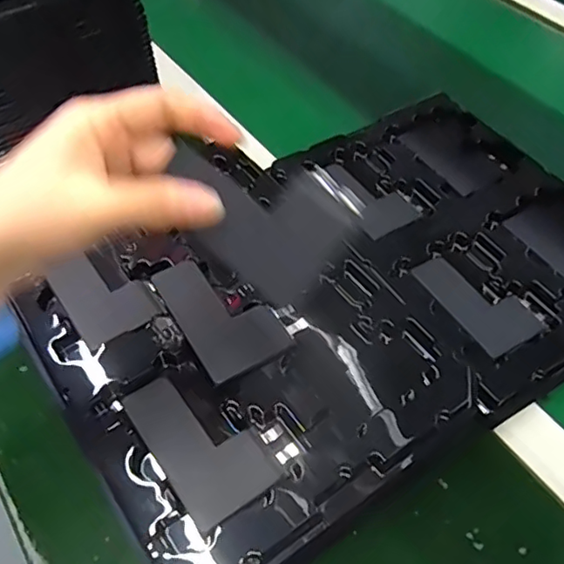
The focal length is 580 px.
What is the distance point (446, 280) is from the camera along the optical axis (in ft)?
1.50

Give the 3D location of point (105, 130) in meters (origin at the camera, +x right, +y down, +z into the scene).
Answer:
(-0.081, -0.070, 0.269)

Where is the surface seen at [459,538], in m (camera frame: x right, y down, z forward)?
(0.112, 0.161, 0.358)

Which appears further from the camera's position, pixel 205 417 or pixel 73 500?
pixel 73 500

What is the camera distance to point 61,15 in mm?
479

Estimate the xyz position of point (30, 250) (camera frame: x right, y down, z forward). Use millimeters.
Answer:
(-113, -14, 260)

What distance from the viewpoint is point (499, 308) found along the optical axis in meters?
0.44

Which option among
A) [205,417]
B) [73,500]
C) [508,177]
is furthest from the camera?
[508,177]

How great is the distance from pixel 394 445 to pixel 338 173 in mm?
286

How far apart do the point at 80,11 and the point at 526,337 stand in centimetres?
43.8

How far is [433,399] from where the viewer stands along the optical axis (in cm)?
33.4

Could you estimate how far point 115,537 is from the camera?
362 mm

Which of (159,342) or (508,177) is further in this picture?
(508,177)

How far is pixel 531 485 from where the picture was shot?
378 mm

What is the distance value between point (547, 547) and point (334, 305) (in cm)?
20.0

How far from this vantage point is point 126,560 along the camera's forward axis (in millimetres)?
355

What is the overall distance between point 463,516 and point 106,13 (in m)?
0.48

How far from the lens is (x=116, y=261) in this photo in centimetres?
40.1

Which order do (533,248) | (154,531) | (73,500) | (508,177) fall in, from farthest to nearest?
(508,177), (533,248), (73,500), (154,531)

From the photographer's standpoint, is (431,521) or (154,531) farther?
(431,521)

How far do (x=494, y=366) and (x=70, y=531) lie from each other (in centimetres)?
30.5

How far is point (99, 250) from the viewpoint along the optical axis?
1.319ft

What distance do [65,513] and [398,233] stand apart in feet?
1.07
